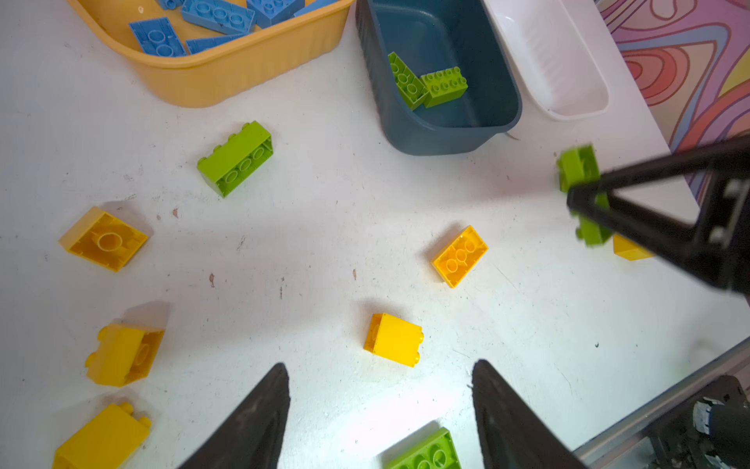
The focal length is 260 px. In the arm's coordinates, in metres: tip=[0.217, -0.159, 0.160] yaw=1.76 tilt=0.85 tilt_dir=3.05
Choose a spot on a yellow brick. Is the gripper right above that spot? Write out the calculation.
Yellow brick: at (393, 339)
Where the gripper would land: (321, 351)
Offset right in the image ≈ 0.056 m
Offset up in the image ≈ 0.010 m
Image right, in the arm's axes = (cos(yaw), sin(yaw)) = (cos(1.76), sin(1.76)) = (-0.188, 0.982)
Image up, in the arm's axes = (-sin(yaw), cos(yaw)) = (-0.982, -0.188)
Move = offset right × image right + offset up × image up = 0.056 × (-0.188, 0.982) + 0.010 × (-0.982, -0.188) = (-0.020, 0.053) m
Target = tip + move = (0.217, -0.159) + (-0.020, 0.053) = (0.197, -0.106) m
Distance to move = √((-0.020)² + 0.053²) = 0.057 m
Lined up (within 0.02 m)? 0.057 ≥ 0.02, so no
